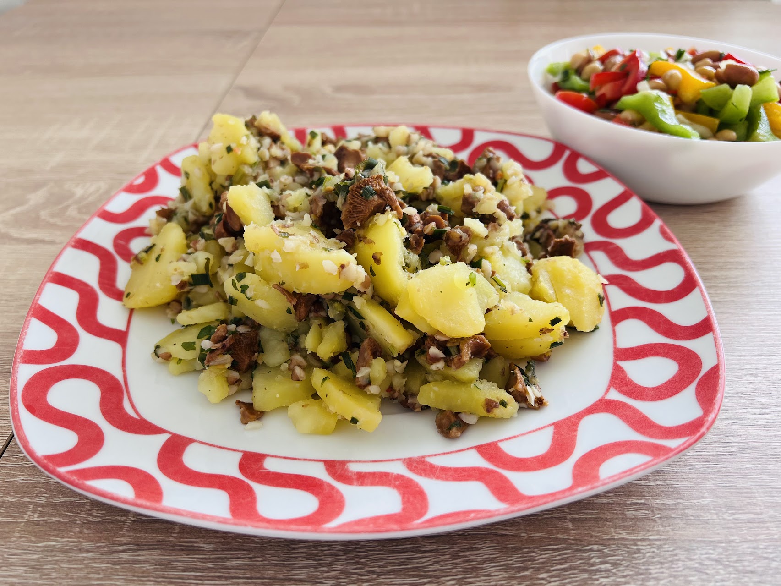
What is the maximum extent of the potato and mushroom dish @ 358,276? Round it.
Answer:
Approx. 17 centimeters
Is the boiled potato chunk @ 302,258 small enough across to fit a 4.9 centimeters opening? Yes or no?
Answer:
Yes
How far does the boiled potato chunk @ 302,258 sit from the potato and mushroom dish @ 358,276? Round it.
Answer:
Approx. 2 centimeters
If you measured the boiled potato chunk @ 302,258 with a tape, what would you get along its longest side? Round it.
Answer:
Approx. 4 centimeters
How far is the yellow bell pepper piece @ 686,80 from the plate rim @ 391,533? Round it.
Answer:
Approx. 28 centimeters
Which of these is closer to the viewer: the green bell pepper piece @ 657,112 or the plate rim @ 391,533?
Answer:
The plate rim
